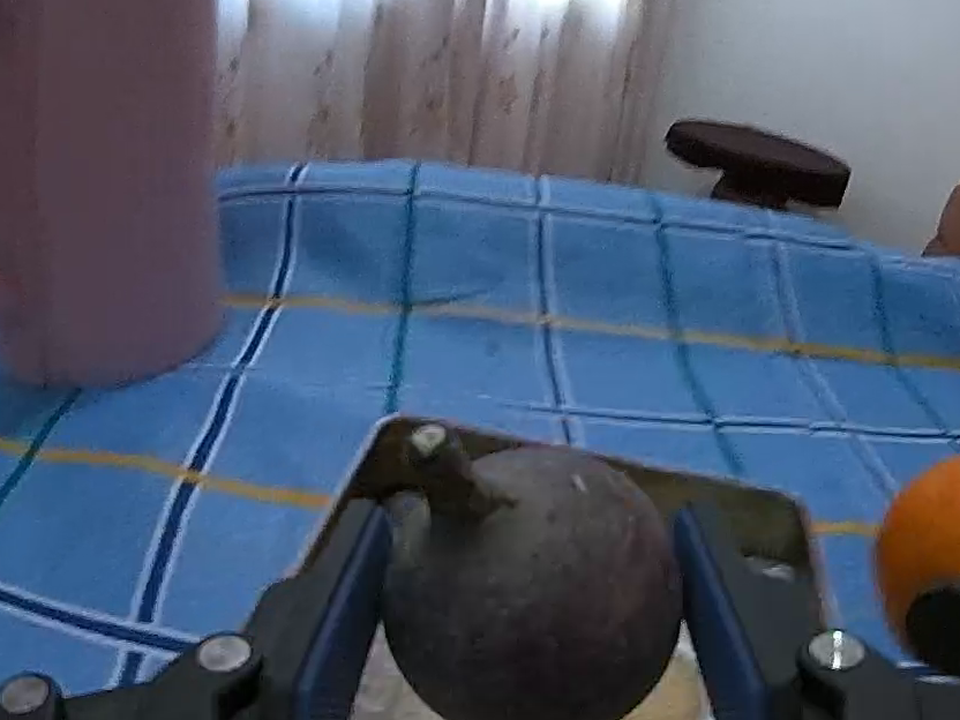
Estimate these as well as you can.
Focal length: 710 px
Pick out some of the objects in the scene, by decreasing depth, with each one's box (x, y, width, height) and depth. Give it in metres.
- dark brown stool: [666, 120, 184, 90]; 1.994 m
- metal tray: [307, 415, 523, 202]; 0.227 m

